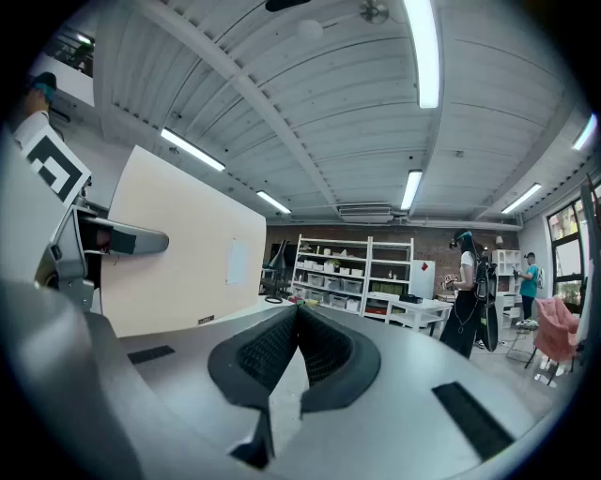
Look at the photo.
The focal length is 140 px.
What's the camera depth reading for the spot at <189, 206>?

0.5 feet.

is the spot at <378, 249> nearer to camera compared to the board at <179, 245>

Nope.

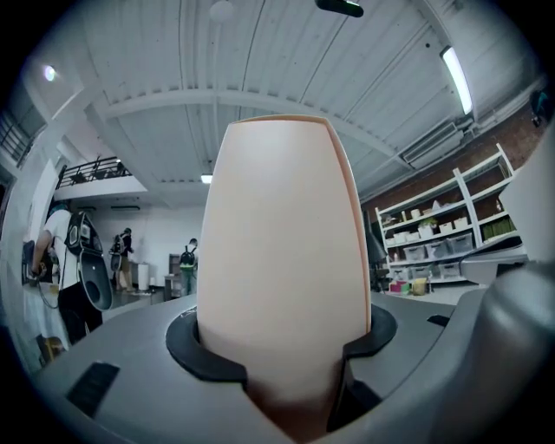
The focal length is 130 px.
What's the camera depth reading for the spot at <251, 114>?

4.8 feet.

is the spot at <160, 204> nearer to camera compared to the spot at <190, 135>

Nope.

